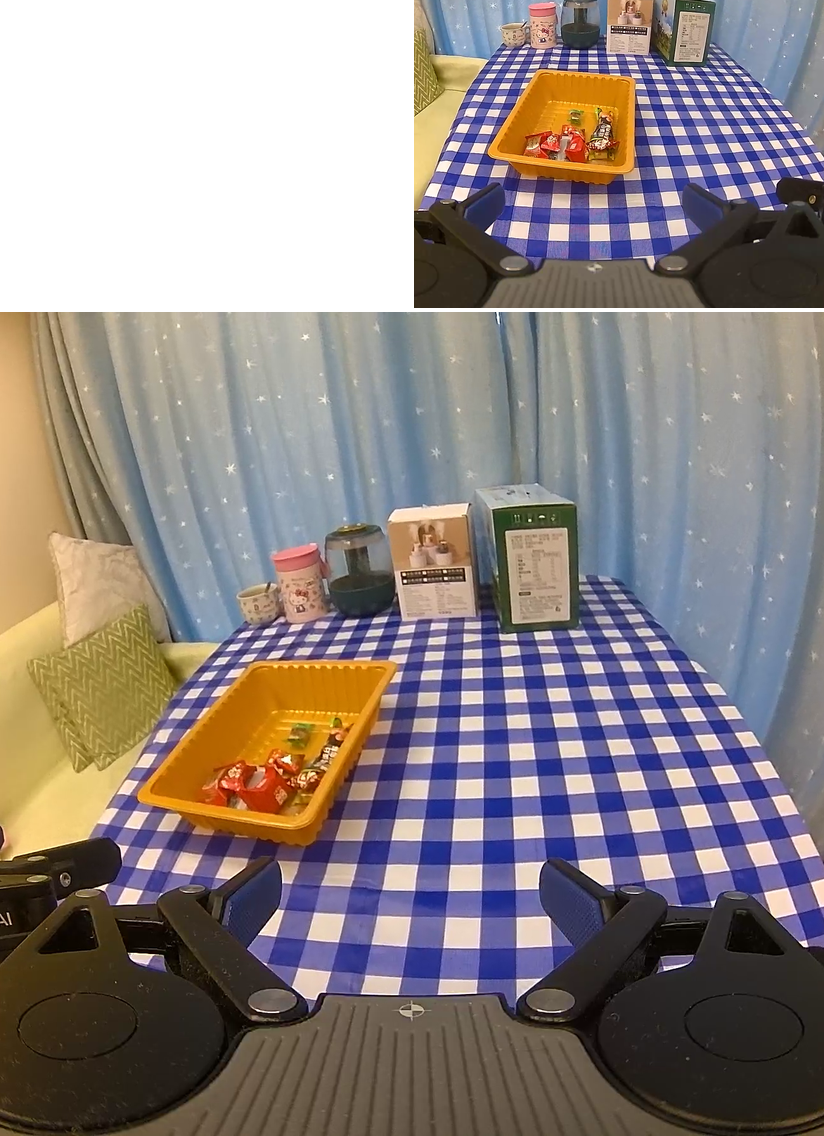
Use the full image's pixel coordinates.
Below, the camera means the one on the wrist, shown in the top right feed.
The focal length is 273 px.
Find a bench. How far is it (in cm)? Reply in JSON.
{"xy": [711, 122], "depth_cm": 56.5}
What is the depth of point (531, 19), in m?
0.823
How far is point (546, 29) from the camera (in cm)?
83.2
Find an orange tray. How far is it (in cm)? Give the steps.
Location: (514, 125)
Opposite edges: (505, 121), (634, 132)
Size in pixels = sqrt((634 - 505)^2 + (132 - 121)^2) = 129 px
Actual size: about 21.6 cm
Depth = focal length * actual size / size in pixels = 273 * 21.6 / 129 = 45.7 cm
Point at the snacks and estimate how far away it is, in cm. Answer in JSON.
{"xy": [572, 142], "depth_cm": 45.6}
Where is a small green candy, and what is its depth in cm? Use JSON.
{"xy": [576, 116], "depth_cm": 55.4}
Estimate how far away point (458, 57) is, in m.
1.233
